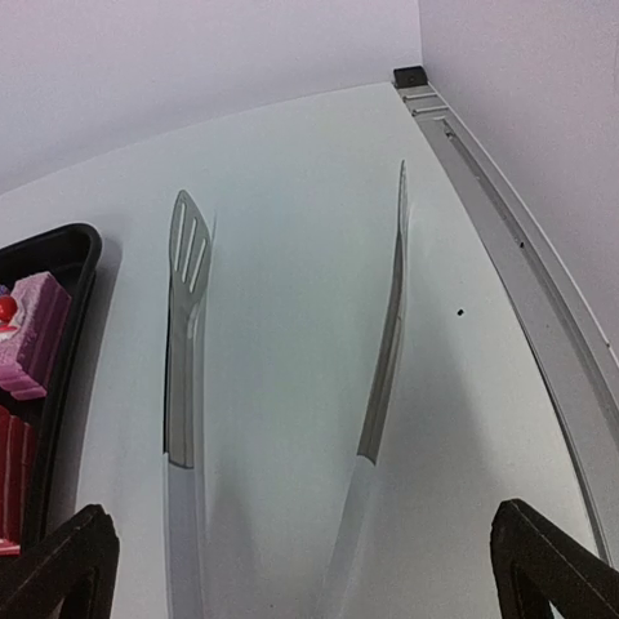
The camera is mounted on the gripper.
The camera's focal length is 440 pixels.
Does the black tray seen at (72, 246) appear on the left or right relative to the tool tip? Relative to the end effector, the black tray seen at (72, 246) falls on the left.
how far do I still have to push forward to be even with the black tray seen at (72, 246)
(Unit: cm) Counting only the direction the gripper points, the black tray seen at (72, 246) is ahead of the jaw tips by 19.9cm.
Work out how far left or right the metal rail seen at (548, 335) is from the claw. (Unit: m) The sideways correction needed to align the end effector with the metal rail seen at (548, 335) is 0.119m right.
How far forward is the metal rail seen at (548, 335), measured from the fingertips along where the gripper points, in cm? To be level with the metal rail seen at (548, 335), the gripper must still advance 10.6cm.
